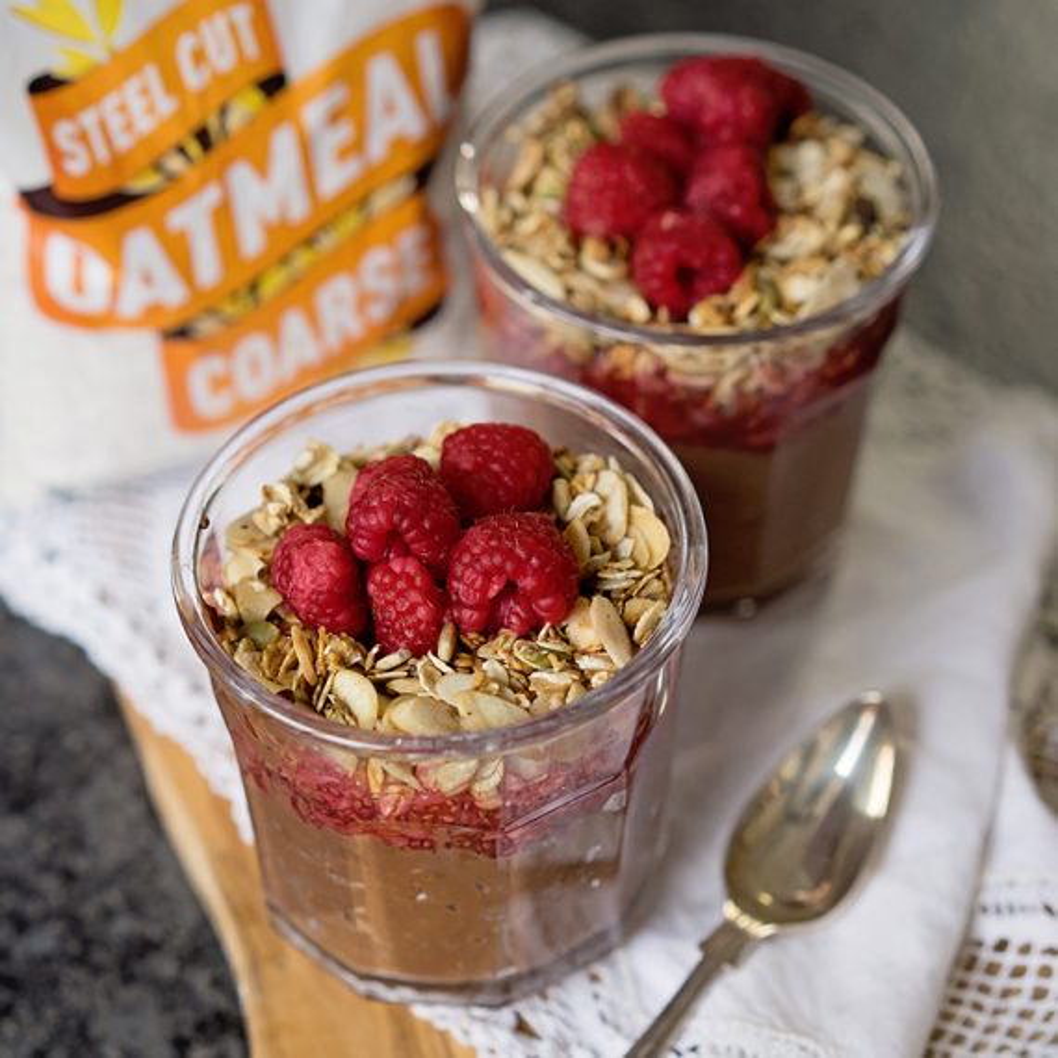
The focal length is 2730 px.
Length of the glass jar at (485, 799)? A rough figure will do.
4 in
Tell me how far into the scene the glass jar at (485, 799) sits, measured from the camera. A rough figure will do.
16 in
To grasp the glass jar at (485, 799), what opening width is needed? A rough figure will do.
3 in
